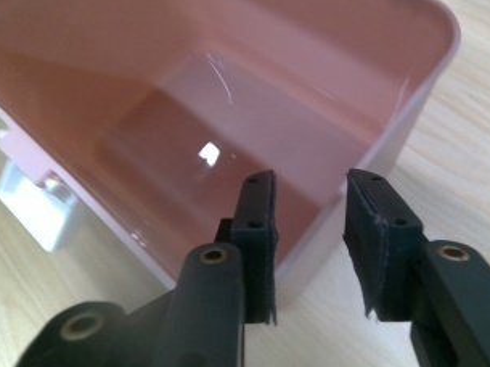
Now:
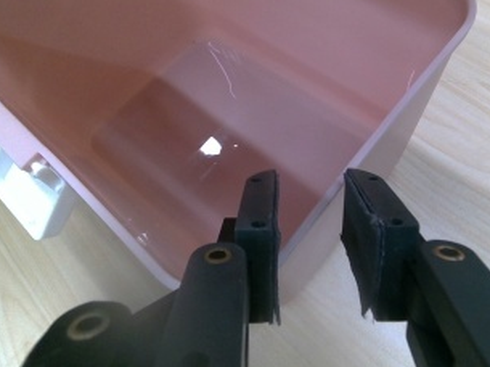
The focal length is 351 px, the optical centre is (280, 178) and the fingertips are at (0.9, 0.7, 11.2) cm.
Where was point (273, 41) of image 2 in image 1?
[270, 53]
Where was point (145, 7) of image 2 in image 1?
[145, 20]
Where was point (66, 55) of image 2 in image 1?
[69, 68]
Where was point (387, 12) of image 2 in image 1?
[379, 31]
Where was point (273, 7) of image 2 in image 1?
[270, 22]
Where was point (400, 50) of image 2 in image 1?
[392, 67]
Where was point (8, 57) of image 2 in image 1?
[14, 71]
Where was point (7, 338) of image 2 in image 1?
[11, 345]
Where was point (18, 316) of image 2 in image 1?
[22, 323]
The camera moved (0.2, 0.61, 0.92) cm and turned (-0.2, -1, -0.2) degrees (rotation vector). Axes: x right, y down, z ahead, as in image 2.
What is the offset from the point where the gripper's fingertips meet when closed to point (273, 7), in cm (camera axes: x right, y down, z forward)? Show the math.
In image 1: (270, 22)
Lens distortion: small
With the camera's turn undone = (270, 22) rotated by (0.2, 1, 0.2) degrees = (277, 21)
Disparity in y = 21 - 7 = 14 px
Pixels from centre = 21 - 178 = -157 px
Depth = (focal length * move down - pixels from centre * move ahead) / disparity = (351 * 0.61 - (-157) * 0.92) / 14 = (214.11 - (-144.44)) / 14 = 358.55 / 14 = 25.6 cm
Right of the camera = (x - centre x) * depth / focal length = (273 - 280) * 25.6 / 351 = -0.5 cm
Down from the camera = (y - centre y) * depth / focal length = (7 - 178) * 25.6 / 351 = -12.5 cm
From the fingertips = (right, down, depth) - fingertips = (-0.5, -12.5, 25.6) - (0.9, 0.7, 11.2) = (-1.4, -13.2, 14.4) cm
Between the fingers? no
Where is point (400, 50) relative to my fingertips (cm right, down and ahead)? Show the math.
In image 1: (392, 67)
Lens distortion: small
With the camera's turn undone = (392, 67) rotated by (0.2, 1, 0.2) degrees = (399, 65)
Disparity in y = 65 - 50 = 15 px
Pixels from centre = 65 - 178 = -113 px
Depth = (focal length * move down - pixels from centre * move ahead) / disparity = (351 * 0.61 - (-113) * 0.92) / 15 = (214.11 - (-103.96)) / 15 = 318.07 / 15 = 21.2 cm
Right of the camera = (x - centre x) * depth / focal length = (400 - 280) * 21.2 / 351 = 7.2 cm
Down from the camera = (y - centre y) * depth / focal length = (50 - 178) * 21.2 / 351 = -7.7 cm
From the fingertips = (right, down, depth) - fingertips = (7.2, -7.7, 21.2) - (0.9, 0.7, 11.2) = (6.3, -8.4, 10.0) cm
Between the fingers? no
